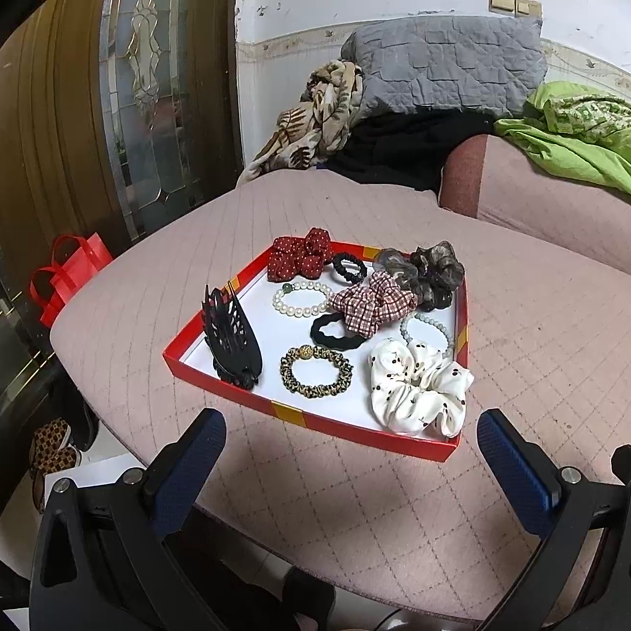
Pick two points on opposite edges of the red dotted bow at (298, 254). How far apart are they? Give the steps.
Physical span: about 8.3 cm
Edge pixels: (269, 257), (332, 251)
Apparent span = sqrt((332 - 269)^2 + (257 - 251)^2) = 63 px
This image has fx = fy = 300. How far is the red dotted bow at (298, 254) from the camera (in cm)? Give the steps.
Distance from the camera = focal length * physical span / apparent span = 300 * 8.3 / 63 = 39.5 cm
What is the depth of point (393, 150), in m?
0.683
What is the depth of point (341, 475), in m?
0.200
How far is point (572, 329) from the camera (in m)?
0.337
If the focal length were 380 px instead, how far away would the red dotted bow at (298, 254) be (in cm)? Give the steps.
Distance from the camera = focal length * physical span / apparent span = 380 * 8.3 / 63 = 50.1 cm
